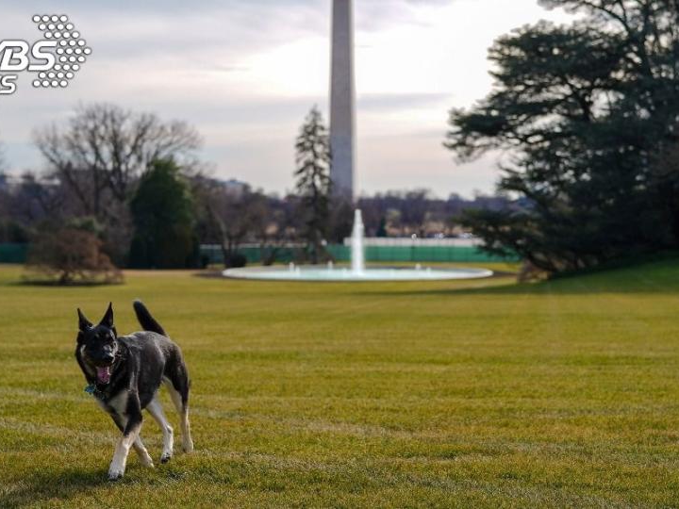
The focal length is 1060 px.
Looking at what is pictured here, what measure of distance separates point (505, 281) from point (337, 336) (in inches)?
1533

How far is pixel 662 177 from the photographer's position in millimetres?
45571

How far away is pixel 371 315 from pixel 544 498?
64.0 feet

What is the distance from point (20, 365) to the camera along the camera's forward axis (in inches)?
593

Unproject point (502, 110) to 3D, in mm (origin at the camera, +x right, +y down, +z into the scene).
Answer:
(7831, -6924, 50820)

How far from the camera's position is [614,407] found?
10.9 m

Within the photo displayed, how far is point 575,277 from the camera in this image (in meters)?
46.2

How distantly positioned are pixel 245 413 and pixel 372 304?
69.5 feet

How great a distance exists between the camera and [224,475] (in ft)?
25.7

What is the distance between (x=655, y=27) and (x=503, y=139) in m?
8.97

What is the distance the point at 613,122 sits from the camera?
1791 inches

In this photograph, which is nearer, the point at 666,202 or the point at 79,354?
the point at 79,354

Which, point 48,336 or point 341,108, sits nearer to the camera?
point 48,336

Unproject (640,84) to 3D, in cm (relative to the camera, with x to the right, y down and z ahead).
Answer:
(1369, -774, 4783)

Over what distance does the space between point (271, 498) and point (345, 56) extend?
64201mm

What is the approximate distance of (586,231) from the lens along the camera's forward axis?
1911 inches

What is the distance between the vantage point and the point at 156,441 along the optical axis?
9.32 metres

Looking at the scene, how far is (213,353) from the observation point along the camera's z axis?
17.1 m

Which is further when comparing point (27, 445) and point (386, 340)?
point (386, 340)

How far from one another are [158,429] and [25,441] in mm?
1263

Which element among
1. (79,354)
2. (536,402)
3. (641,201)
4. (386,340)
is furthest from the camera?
(641,201)

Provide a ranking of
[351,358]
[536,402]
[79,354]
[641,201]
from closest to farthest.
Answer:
[79,354] → [536,402] → [351,358] → [641,201]

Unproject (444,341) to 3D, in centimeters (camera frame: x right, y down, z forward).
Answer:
(187, 155, 1882)
